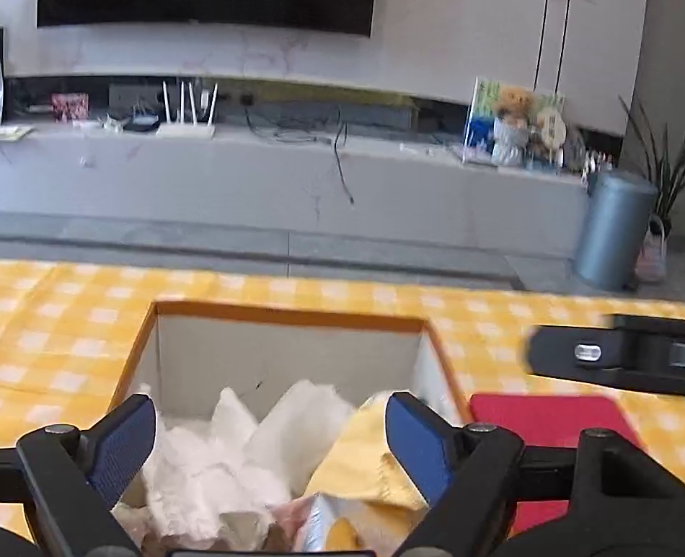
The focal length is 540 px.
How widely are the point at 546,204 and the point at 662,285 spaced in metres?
0.619

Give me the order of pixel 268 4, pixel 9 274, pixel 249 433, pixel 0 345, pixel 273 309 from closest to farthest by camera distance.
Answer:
pixel 249 433, pixel 273 309, pixel 0 345, pixel 9 274, pixel 268 4

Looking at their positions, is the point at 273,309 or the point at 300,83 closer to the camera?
the point at 273,309

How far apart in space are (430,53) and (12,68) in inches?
62.34

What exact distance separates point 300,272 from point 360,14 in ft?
2.904

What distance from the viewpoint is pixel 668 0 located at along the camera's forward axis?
1769mm

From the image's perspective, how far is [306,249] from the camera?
1.718 metres

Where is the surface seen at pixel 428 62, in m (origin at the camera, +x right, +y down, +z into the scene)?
(0.329, -0.777, 1.840)

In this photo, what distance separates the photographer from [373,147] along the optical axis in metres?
1.798

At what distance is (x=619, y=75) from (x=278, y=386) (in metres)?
2.111

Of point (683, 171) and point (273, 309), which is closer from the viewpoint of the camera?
point (273, 309)

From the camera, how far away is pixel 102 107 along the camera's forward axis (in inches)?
70.81

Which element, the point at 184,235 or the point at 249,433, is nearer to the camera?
the point at 249,433

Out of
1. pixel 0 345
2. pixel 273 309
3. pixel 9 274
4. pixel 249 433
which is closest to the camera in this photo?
pixel 249 433

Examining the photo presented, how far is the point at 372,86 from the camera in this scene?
187.1 cm

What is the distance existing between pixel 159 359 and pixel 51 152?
154.9 centimetres

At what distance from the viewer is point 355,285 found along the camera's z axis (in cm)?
68.9

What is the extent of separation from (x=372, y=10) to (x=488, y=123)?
1.947ft

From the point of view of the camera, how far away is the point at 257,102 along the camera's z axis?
185.8cm

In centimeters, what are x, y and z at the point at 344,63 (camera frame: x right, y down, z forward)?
(2.1, -76.3, 181.8)

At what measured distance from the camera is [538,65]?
6.132ft

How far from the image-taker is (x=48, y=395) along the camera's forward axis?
1.380ft

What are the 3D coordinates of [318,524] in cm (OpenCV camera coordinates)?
(-0.9, 11.4, 23.4)
